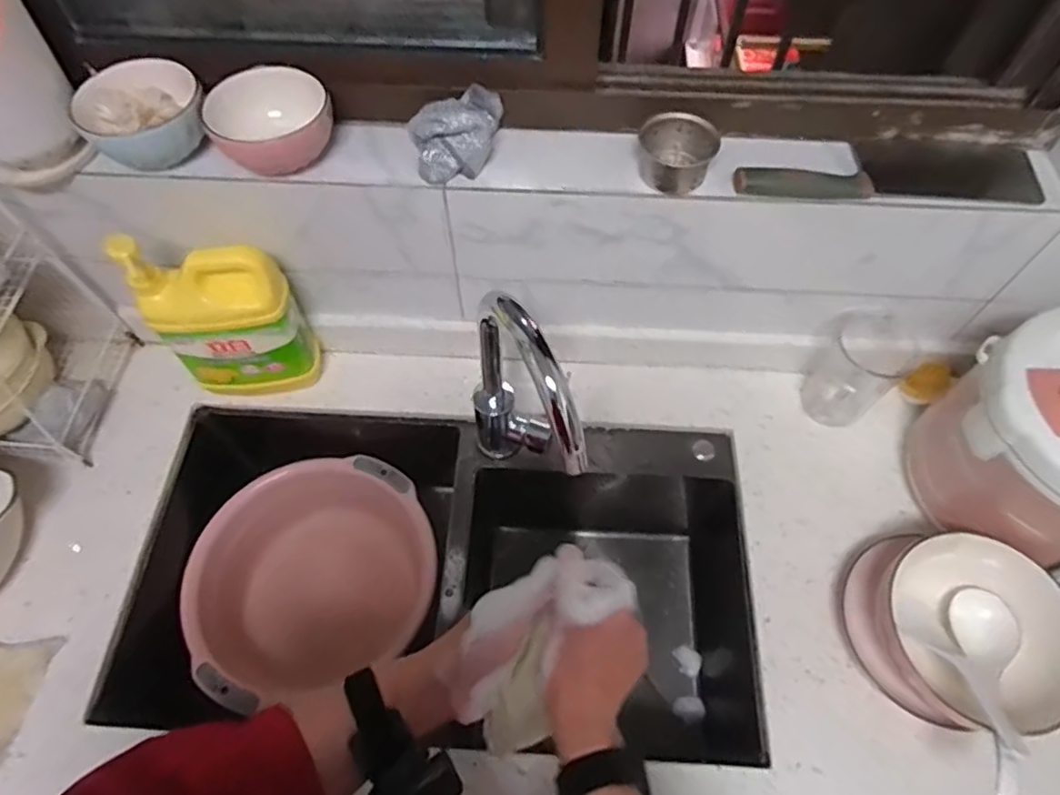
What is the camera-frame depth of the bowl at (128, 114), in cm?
62.4
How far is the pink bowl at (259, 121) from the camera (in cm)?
62.5
